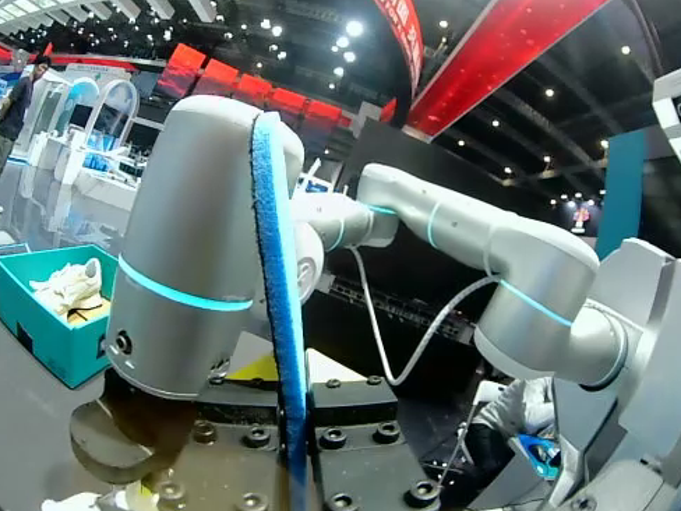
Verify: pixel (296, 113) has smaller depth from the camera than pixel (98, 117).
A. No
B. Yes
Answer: A
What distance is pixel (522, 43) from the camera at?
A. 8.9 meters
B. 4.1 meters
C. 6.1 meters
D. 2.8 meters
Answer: D
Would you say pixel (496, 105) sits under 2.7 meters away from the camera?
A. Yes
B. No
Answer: B
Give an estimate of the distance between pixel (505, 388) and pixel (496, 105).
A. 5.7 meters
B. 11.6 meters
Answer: A
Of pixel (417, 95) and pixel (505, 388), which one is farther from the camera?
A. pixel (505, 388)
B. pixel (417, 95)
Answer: B
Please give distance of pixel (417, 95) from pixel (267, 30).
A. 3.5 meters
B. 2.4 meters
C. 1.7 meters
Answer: A
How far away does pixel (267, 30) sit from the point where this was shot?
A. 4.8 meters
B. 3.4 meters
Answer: A
